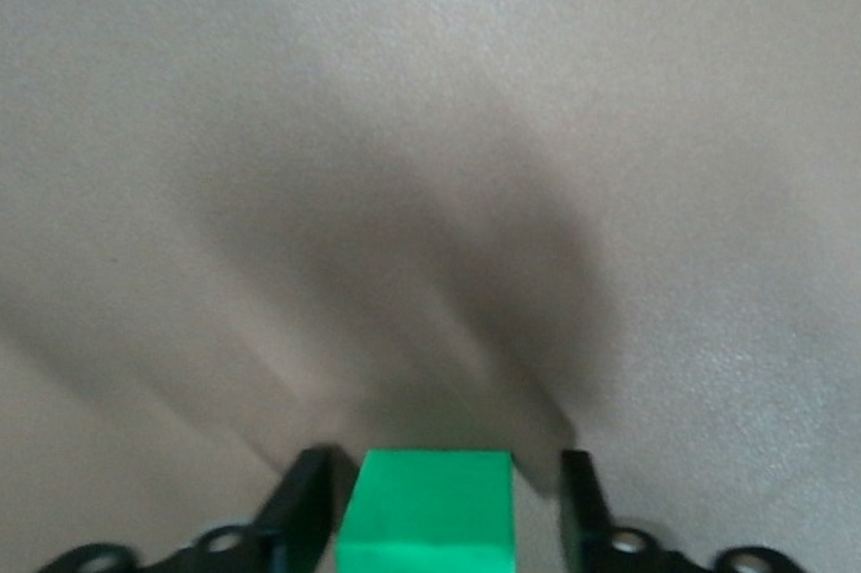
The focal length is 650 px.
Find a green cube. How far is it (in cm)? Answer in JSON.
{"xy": [427, 551], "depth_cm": 11.8}
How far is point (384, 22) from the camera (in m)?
0.123
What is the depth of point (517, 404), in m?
0.146
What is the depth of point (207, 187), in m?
0.132
